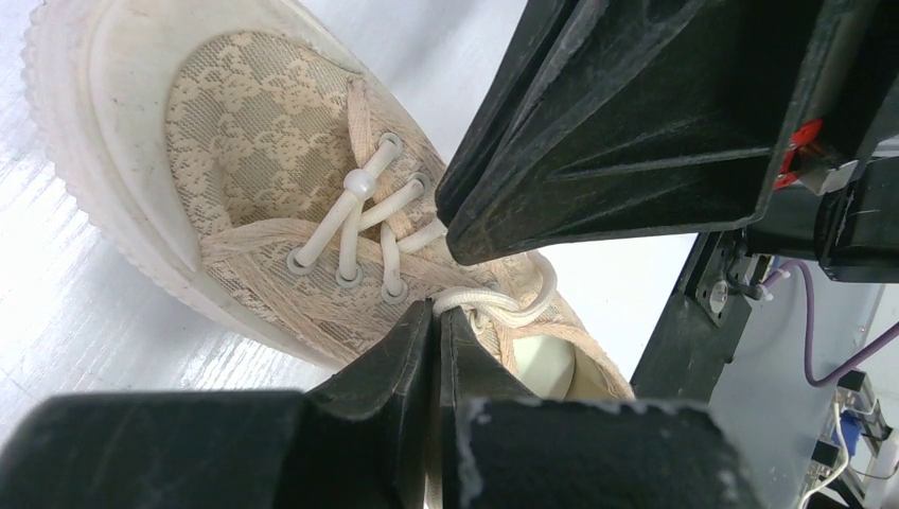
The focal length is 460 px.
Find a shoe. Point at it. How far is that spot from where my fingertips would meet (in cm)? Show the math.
Where the fingertips would meet: pixel (441, 311), depth ≈ 14.9 cm
Shoe: pixel (251, 167), depth ≈ 14.1 cm
Ahead = object depth − fingertip depth = 14.1 − 14.9 = -0.8 cm
Right of the fingertips ≈ -5.8 cm
Down from the fingertips ≈ -4.5 cm
Straight-line distance = √(ahead² + right² + down²) = √((-0.8)² + (-5.8)² + (-4.5)²) = 7.4 cm
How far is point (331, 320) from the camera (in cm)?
14.6
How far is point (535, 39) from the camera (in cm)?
10.8
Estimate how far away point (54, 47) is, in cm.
10.5
